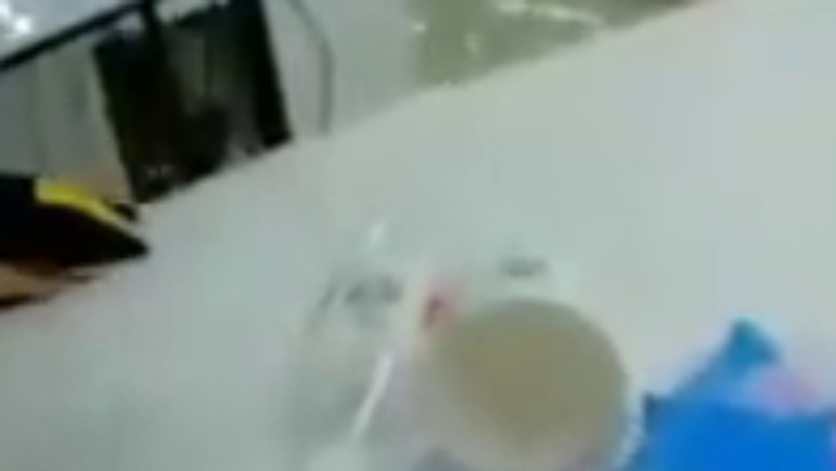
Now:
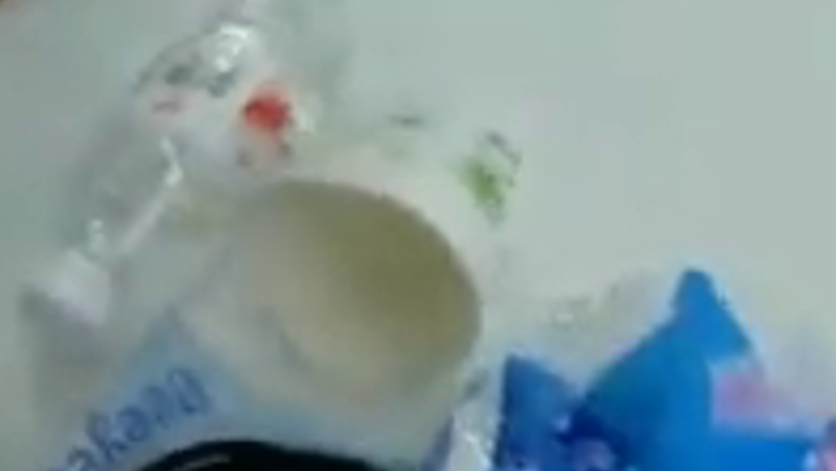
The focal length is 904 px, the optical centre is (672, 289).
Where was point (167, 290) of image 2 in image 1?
[413, 462]
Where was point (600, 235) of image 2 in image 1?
hidden
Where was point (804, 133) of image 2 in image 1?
out of view
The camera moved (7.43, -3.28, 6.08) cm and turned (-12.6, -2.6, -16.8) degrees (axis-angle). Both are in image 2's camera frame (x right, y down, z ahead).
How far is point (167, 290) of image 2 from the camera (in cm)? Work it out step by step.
In image 1: (413, 462)
Lens distortion: too large to triangulate
Depth by eye ~ 24.5 cm
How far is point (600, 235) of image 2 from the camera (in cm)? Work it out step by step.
In image 1: hidden, so can't triangulate
Depth by eye ~ 31.8 cm
